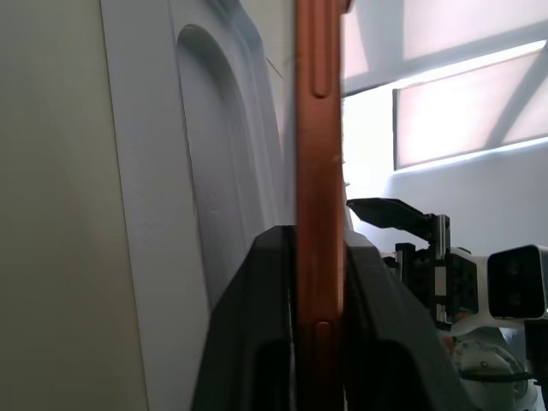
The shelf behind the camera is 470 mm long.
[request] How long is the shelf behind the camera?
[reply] 470 mm
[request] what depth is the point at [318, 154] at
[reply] 6.6cm
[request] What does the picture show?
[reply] A dark gripper holds a long reddish-brown bar in front of a pale panelled surface, with another robot arm and bright windows in the background.
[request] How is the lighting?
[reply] Bright windows, dim foreground
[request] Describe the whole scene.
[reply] A long reddish-brown bar with grooves runs up the middle of the view, held between dark gripper fingers. On the left is a pale surface with a rounded recessed panel. On the right, another robot arm with a black gripper is visible, with bright, covered windows above it.
